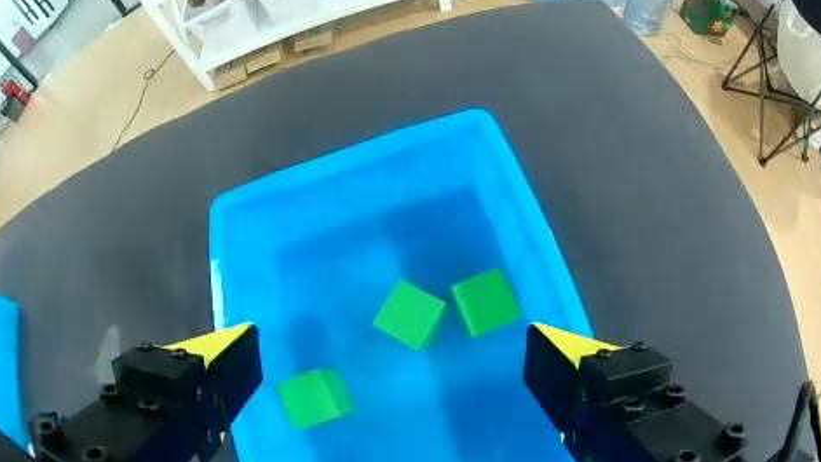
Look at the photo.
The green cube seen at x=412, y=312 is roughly 30mm across.
